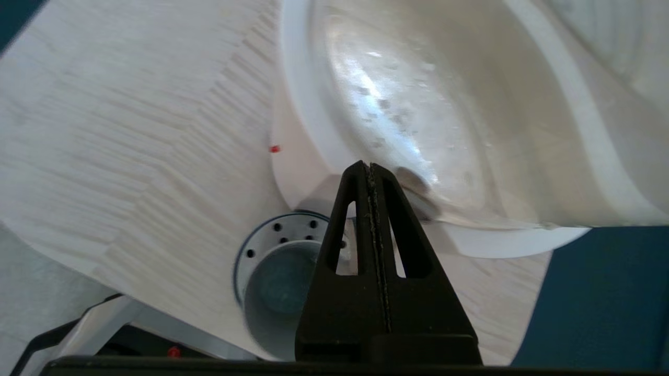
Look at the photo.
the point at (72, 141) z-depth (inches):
13
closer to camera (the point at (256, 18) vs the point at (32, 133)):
point at (32, 133)
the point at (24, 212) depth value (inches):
13
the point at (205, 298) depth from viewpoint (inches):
14
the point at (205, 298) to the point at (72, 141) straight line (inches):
8
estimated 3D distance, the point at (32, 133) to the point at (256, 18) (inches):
10
